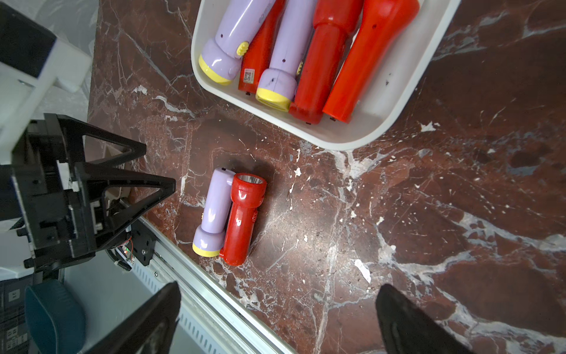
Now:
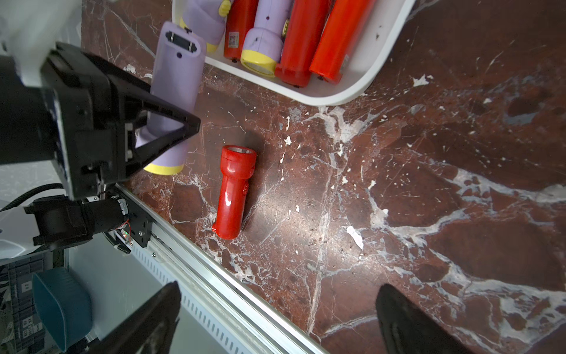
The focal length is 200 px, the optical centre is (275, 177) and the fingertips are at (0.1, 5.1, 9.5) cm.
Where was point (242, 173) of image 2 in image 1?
[252, 202]
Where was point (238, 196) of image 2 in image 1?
[247, 224]
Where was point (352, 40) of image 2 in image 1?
[364, 87]
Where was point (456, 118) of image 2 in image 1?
[462, 165]
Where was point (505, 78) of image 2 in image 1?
[507, 131]
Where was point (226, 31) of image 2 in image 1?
[241, 68]
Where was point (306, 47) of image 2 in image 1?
[320, 89]
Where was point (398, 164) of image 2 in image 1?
[405, 203]
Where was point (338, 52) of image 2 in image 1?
[352, 97]
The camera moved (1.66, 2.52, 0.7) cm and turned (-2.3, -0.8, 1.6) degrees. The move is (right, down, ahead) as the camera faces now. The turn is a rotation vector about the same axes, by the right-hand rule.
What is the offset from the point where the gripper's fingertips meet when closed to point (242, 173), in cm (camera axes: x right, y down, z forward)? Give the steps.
Same point in image 1: (252, 202)
Lens distortion: small, but non-square pixels can throw off triangulation
Depth by eye ≈ 25.2 cm
Right of the camera = (x - centre x) · depth / focal length = (242 - 275) · 25.2 / 200 = -4.2 cm
Down from the camera = (y - centre y) · depth / focal length = (173 - 177) · 25.2 / 200 = -0.5 cm
From the fingertips = (right, down, depth) - fingertips = (-4.2, -0.5, 25.2) - (0.1, 5.1, 9.5) = (-4.3, -5.6, 15.7) cm
Between the fingers? no
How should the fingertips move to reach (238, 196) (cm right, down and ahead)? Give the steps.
Same point in image 1: (247, 224)
Lens distortion: small, but non-square pixels can throw off triangulation
Depth by eye ≈ 26.5 cm
Right of the camera = (x - centre x) · depth / focal length = (238 - 275) · 26.5 / 200 = -4.9 cm
Down from the camera = (y - centre y) · depth / focal length = (196 - 177) · 26.5 / 200 = 2.5 cm
From the fingertips = (right, down, depth) - fingertips = (-4.9, 2.5, 26.5) - (0.1, 5.1, 9.5) = (-5.0, -2.6, 17.0) cm
Between the fingers? no
